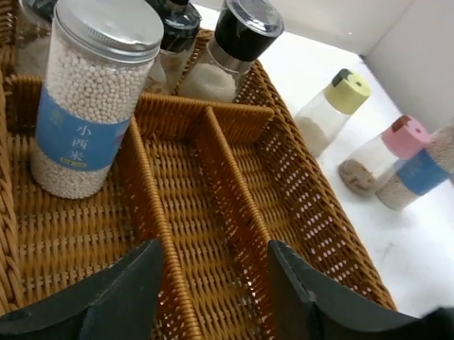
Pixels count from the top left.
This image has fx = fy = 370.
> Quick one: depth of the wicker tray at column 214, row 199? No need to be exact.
36 centimetres or so.
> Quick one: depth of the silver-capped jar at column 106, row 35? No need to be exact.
19 centimetres or so.
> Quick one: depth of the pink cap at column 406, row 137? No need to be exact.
44 centimetres or so.
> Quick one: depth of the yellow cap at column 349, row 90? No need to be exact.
43 centimetres or so.
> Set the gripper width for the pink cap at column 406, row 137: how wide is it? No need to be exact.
5 centimetres wide.
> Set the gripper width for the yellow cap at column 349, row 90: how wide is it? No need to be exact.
Probably around 5 centimetres.
